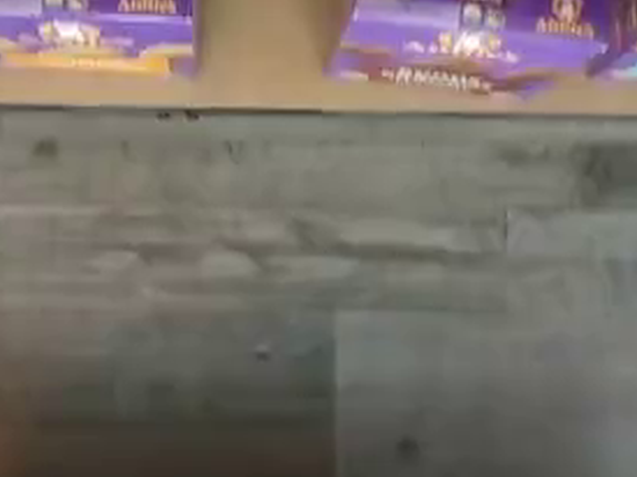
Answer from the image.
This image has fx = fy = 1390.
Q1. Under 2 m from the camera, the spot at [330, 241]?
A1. yes

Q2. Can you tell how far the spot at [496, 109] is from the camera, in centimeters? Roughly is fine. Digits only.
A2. 97

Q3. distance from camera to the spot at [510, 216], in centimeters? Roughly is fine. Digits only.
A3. 102

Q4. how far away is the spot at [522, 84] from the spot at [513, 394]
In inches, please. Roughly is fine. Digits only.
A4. 10

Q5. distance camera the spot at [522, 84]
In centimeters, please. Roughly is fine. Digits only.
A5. 88

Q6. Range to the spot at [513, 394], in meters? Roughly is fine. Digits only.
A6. 1.02

